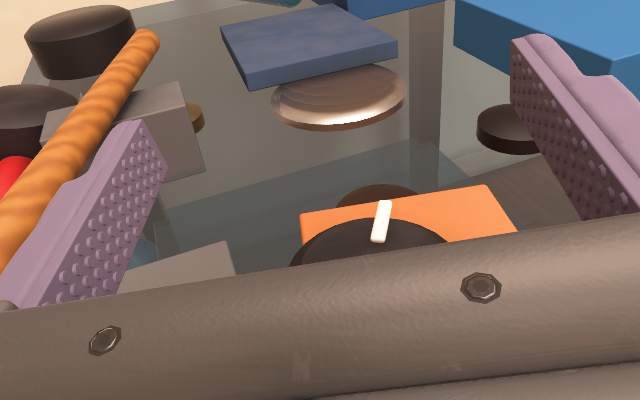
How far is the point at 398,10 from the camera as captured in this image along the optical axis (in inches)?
29.67

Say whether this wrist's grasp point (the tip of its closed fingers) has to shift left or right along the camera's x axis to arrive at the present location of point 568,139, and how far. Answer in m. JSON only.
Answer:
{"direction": "right", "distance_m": 0.053}

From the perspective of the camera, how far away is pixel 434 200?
24.9 cm

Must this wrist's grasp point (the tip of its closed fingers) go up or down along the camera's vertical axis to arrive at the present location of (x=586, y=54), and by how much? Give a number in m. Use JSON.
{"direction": "up", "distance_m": 0.099}

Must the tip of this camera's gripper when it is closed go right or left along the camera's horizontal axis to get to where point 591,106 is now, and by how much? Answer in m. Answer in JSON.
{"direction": "right", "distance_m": 0.056}

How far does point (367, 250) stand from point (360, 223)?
0.017m

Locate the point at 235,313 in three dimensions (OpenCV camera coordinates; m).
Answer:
(-0.011, 0.015, 0.065)

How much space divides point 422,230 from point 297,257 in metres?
0.052

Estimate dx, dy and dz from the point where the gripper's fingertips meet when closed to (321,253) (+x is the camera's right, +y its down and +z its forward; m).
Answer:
(0.000, 0.049, 0.042)

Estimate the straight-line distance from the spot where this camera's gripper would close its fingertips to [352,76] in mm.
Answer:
414

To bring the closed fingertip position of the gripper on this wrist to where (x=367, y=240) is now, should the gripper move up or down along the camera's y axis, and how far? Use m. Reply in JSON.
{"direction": "down", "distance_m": 0.044}

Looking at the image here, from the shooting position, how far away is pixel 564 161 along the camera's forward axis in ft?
0.357

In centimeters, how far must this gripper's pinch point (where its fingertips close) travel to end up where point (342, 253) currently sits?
6.4

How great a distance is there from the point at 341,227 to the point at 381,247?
2.1cm

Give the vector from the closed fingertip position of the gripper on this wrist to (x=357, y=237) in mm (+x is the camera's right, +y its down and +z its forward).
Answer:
(14, 43, 47)

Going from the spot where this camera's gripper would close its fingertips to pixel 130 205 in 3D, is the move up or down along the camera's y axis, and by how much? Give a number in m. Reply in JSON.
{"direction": "down", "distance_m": 0.029}

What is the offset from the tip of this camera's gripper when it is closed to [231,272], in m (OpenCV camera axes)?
(-0.046, 0.065, 0.096)

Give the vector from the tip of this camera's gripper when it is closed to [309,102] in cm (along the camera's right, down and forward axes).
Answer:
(-1.2, -7.4, 35.7)

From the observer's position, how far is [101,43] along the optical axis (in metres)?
0.671

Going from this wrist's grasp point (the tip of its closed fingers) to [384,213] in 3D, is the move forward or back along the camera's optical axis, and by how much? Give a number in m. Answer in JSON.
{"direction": "forward", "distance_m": 0.053}
